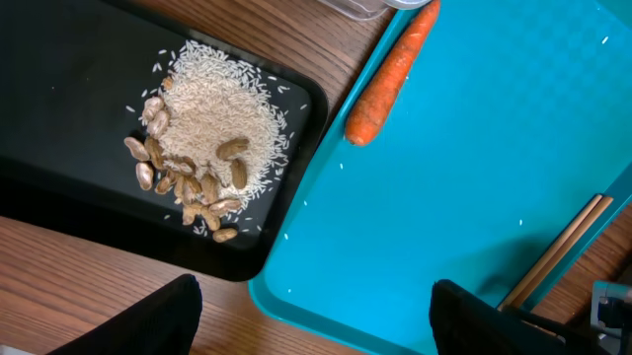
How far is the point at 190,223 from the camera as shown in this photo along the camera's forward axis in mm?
297

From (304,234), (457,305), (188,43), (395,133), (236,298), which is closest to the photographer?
(457,305)

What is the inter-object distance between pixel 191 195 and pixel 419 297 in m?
0.262

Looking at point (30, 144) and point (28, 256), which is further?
point (28, 256)

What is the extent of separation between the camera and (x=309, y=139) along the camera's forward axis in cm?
27.8

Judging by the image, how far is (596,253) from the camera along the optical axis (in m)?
0.357

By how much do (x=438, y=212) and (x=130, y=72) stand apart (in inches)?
11.88

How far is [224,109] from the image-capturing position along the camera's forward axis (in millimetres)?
266

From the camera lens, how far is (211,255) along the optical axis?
11.74 inches

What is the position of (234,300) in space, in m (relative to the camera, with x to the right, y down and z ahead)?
(-0.087, 0.128, 0.336)

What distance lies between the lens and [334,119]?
272 millimetres

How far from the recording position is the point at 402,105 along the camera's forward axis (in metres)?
0.281

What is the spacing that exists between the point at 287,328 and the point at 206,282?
10.4cm

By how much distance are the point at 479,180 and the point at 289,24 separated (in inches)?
8.92

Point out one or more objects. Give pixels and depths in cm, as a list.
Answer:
- black tray (80, 99): 25.7 cm
- teal tray (474, 148): 30.0 cm

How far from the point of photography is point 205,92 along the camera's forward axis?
0.855ft

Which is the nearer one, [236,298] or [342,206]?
[342,206]

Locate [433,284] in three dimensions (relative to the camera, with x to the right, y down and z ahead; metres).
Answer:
(0.126, 0.116, 0.349)
